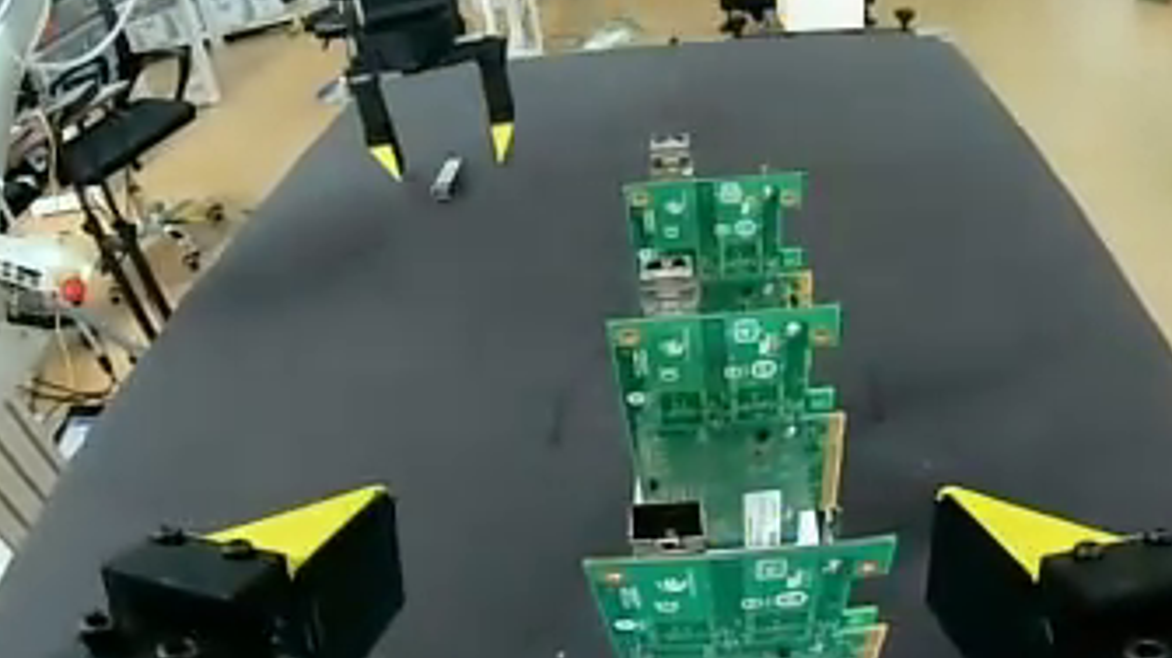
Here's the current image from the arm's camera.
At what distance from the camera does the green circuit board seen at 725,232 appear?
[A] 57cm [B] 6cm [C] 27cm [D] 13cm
C
